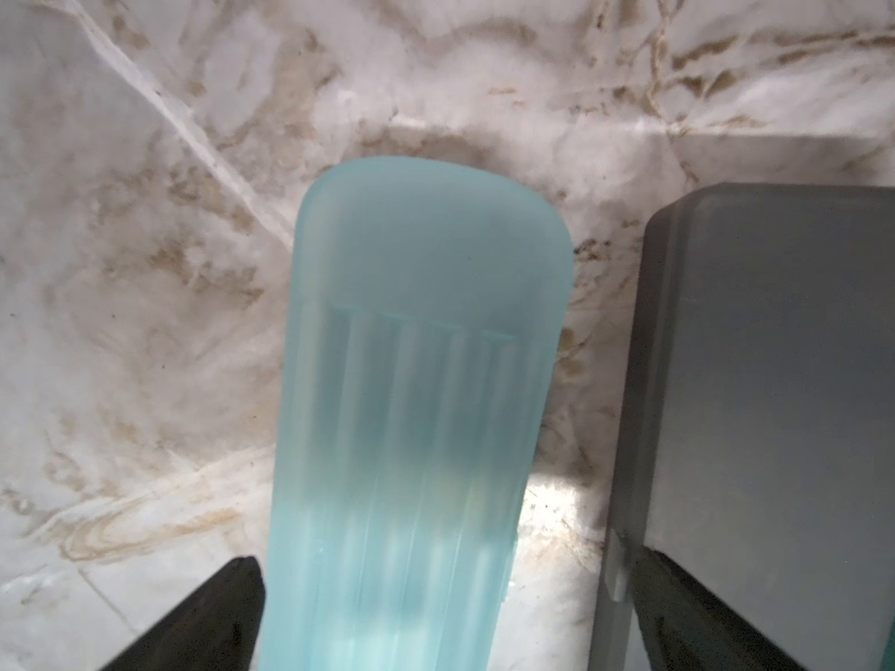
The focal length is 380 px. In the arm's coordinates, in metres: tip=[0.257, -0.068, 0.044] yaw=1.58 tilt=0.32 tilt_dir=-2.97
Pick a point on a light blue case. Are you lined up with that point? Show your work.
Light blue case: pixel (421, 514)
Going straight down, the gripper lands at: (451, 523)
Error right in the image ≈ -0.009 m
Error up in the image ≈ 0.003 m
Image right, in the arm's axes = (cos(yaw), sin(yaw)) = (cos(1.58), sin(1.58)) = (-0.009, 1.000)
Image up, in the arm's axes = (-sin(yaw), cos(yaw)) = (-1.000, -0.009)
Move = error right × image right + error up × image up = -0.009 × (-0.009, 1.000) + 0.003 × (-1.000, -0.009) = (-0.003, -0.009) m
Goal = tip + move = (0.257, -0.068) + (-0.003, -0.009) = (0.254, -0.077) m
Length of the move = √((-0.003)² + (-0.009)²) = 0.009 m
Lined up (within 0.02 m)? 0.009 < 0.02, so yes
